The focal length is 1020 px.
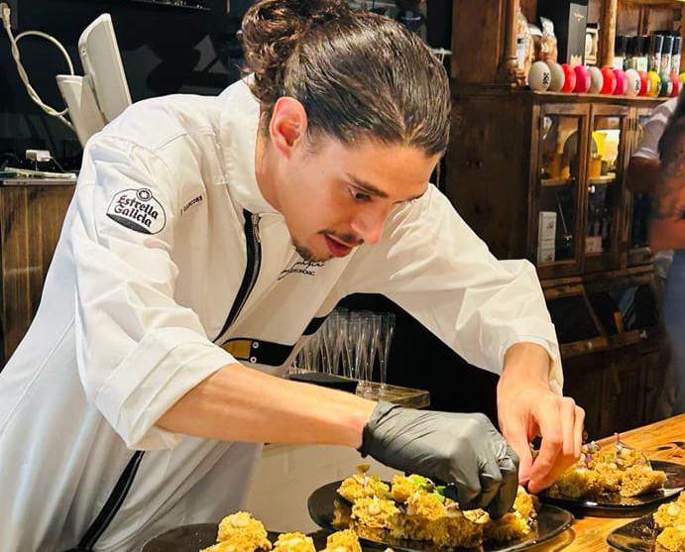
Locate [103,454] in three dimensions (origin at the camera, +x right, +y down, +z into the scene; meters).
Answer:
(-0.36, 0.27, 1.53)

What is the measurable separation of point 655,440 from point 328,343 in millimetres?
1055

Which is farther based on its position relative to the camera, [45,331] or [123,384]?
[45,331]

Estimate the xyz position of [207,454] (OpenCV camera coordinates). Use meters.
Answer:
(-0.22, 0.29, 1.68)

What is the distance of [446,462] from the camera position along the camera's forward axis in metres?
1.21

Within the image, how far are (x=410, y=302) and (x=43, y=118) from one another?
5.20 ft

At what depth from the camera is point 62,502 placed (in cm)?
152

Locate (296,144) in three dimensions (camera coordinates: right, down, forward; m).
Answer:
(-0.06, -0.17, 1.35)

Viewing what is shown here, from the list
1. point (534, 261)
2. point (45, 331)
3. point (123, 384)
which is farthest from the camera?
point (534, 261)

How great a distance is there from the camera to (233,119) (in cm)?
150

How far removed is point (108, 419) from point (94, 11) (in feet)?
7.14

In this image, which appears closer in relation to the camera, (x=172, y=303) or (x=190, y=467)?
(x=172, y=303)

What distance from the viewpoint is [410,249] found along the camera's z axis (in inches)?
71.1

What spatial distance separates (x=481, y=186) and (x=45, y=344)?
292 centimetres

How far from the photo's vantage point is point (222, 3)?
136 inches

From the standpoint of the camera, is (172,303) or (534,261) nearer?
(172,303)

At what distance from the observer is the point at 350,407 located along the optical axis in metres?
1.23

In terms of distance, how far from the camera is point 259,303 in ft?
5.48

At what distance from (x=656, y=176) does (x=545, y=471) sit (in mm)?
3274

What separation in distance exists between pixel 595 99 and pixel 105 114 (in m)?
2.33

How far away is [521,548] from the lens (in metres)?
1.33

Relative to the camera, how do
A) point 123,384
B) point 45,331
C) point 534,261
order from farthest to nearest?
1. point 534,261
2. point 45,331
3. point 123,384

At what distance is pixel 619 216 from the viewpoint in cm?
458
